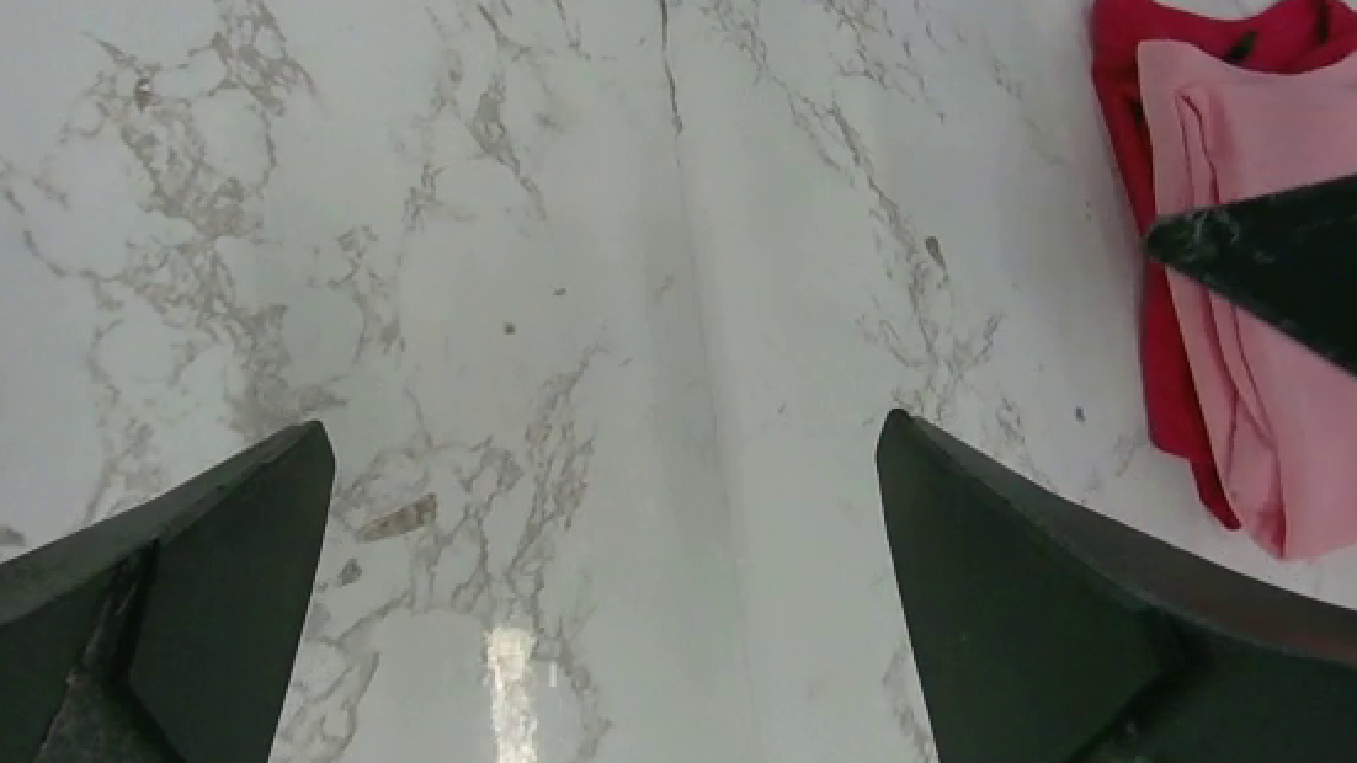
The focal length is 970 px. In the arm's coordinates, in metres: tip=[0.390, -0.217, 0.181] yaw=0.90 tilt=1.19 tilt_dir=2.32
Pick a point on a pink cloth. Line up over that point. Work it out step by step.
Pink cloth: pixel (1296, 427)
Going straight down, the gripper lands at: (416, 527)
Gap right in the image: about 0.334 m
Gap up in the image: about 0.042 m
Image right, in the arm's axes = (cos(yaw), sin(yaw)) = (cos(0.90), sin(0.90)) = (0.622, 0.783)
Image up, in the arm's axes = (-sin(yaw), cos(yaw)) = (-0.783, 0.622)
Move = gap right * image right + gap up * image up = 0.334 * (0.622, 0.783) + 0.042 * (-0.783, 0.622) = (0.175, 0.288) m
Goal = tip + move = (0.390, -0.217) + (0.175, 0.288) = (0.565, 0.071) m
Distance to move = sqrt(0.175^2 + 0.288^2) = 0.337 m
Lined up before moving (within 0.02 m)? 0.337 >= 0.02, so no
